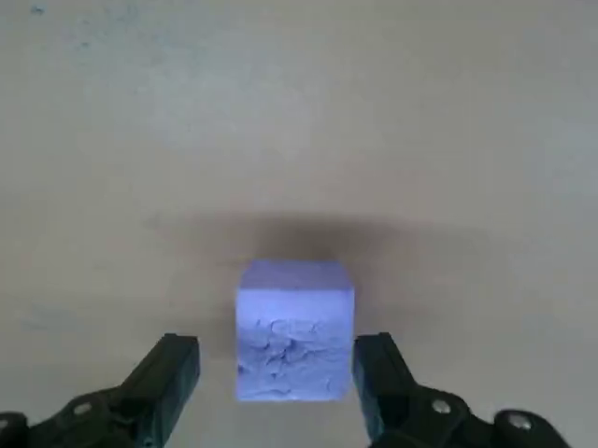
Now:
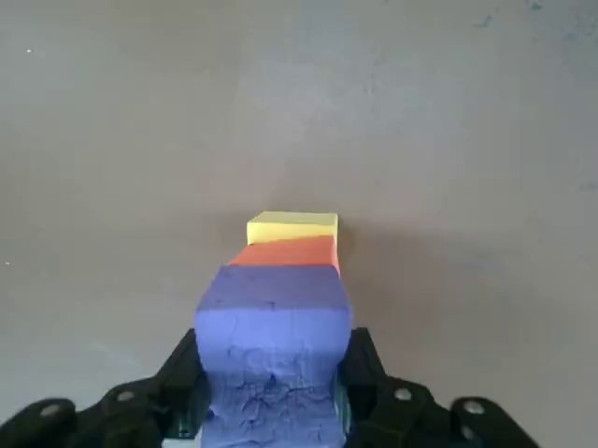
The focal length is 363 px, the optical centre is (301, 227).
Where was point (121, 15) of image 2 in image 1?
out of view
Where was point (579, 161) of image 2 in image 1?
[134, 191]
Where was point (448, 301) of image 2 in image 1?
[24, 372]
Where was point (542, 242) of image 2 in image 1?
[117, 291]
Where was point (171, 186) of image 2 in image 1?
out of view
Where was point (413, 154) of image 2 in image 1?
out of view
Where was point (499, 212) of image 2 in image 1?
[57, 259]
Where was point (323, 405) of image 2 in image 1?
moved
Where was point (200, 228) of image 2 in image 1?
out of view
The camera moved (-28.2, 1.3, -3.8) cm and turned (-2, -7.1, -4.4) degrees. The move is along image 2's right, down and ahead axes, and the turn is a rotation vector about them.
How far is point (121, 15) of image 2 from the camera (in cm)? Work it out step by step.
Match in image 1: out of view, so can't triangulate
Depth: about 28.9 cm
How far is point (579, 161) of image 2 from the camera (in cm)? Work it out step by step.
Match in image 1: (134, 191)
Lens distortion: small
Without the rotation = (134, 191) rotated by (2, 7.1, 4.4) degrees = (189, 170)
Shift in x = 189 - 579 = -390 px
Pixels from centre = 189 - 301 = -112 px
Depth = (focal length * move right - pixels from centre * move ahead) / shift = (363 * (-28.2) - (-112) * (-3.8)) / (-390) = (-10236.6 - 425.6) / (-390) = -10662.2 / (-390) = 27.3 cm
